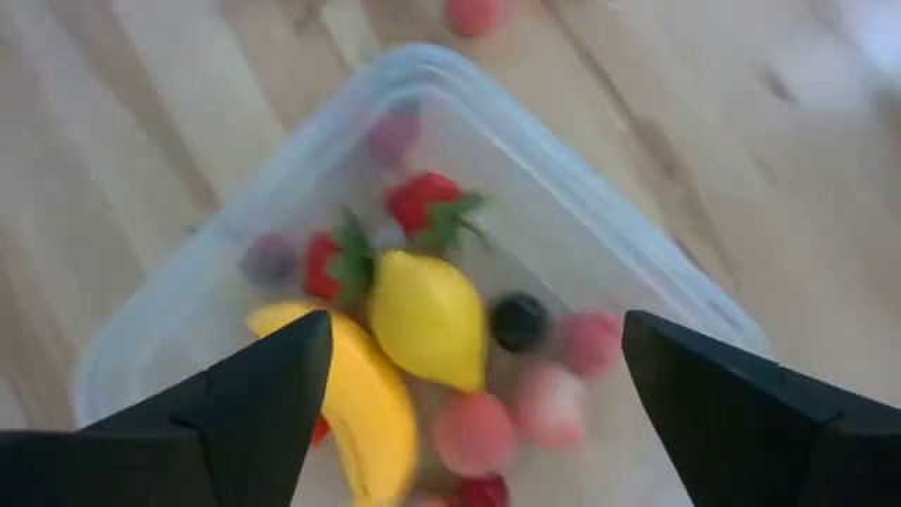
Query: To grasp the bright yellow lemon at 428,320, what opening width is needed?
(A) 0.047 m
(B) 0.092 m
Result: (A)
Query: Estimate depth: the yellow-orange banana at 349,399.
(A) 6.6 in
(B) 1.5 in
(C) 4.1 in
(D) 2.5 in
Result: (A)
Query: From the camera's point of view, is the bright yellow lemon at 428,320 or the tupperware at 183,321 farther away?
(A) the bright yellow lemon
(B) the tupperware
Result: (B)
